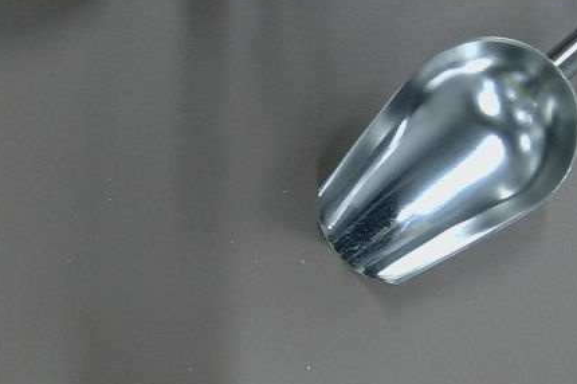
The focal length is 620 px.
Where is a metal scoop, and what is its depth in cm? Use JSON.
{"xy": [474, 142], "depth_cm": 34.9}
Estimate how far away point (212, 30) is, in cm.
37.6
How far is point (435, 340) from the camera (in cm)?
36.9
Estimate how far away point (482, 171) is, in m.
0.349
